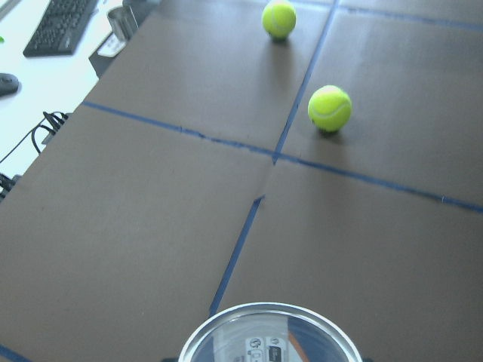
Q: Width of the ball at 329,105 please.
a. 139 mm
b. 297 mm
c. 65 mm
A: c
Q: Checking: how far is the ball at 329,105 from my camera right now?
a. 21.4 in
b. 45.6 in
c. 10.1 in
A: a
